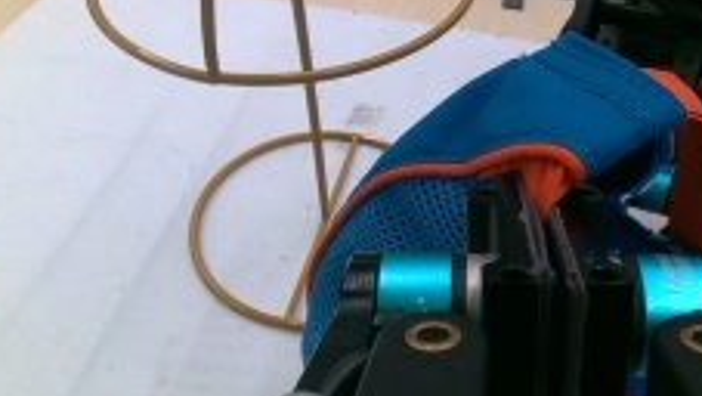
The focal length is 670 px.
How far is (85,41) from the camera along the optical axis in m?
0.56

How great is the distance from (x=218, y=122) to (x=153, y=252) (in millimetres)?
117

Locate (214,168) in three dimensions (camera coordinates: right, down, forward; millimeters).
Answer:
(-87, -19, 462)

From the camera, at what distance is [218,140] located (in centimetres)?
48.0

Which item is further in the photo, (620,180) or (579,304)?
(620,180)

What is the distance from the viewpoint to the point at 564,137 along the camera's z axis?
0.11m

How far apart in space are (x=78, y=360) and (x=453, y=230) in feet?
1.01

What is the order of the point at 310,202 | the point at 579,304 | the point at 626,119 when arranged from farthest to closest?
the point at 310,202
the point at 626,119
the point at 579,304

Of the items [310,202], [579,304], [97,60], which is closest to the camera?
[579,304]

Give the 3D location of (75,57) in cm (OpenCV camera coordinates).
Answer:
(-20.3, -10.6, 54.5)

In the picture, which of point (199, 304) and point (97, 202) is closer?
point (199, 304)

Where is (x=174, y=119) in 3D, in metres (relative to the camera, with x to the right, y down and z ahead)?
(-0.120, -0.055, 0.495)

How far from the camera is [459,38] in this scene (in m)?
0.56

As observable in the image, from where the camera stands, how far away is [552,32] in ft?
1.92

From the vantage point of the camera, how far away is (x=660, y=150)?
116 millimetres

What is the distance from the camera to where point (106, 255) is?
1.364 ft

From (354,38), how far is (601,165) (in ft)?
1.54

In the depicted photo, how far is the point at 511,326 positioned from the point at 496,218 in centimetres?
1.9

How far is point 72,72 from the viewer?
53.1 centimetres

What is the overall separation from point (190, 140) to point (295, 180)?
8.2 centimetres

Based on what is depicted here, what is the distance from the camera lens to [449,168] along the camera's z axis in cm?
11.7

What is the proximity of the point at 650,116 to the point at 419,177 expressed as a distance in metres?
0.04

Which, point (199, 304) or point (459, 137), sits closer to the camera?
point (459, 137)
